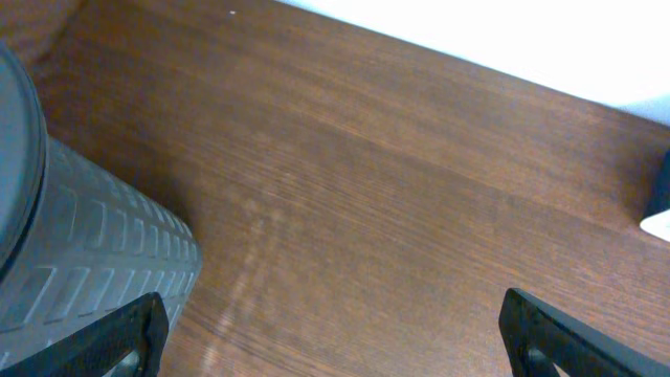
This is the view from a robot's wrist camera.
Q: The gripper needs to line up with the grey ribbed container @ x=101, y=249; what side-to-side move does that take? [inches] Return JSON. Use signs: + is left.
A: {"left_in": 5.1}
Q: How far past the fingertips, in the pointing direction, is the grey ribbed container? [inches] Return JSON.
A: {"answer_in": 3.2}
